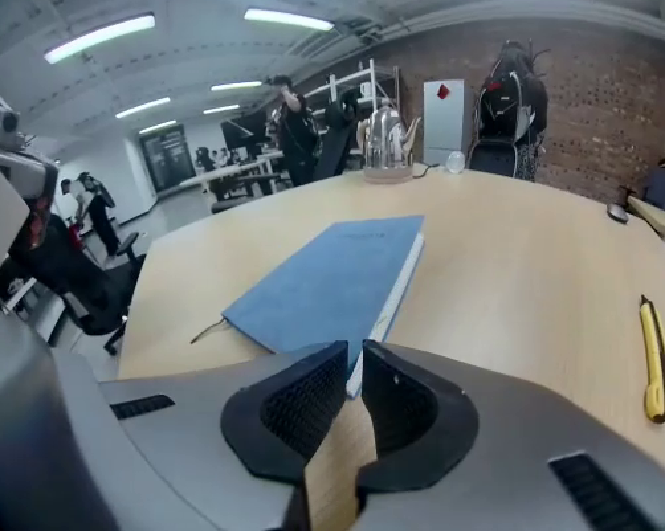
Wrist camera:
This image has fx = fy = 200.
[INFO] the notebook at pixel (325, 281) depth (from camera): 18.3 centimetres
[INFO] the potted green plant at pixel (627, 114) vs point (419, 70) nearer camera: not in frame
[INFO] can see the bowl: no
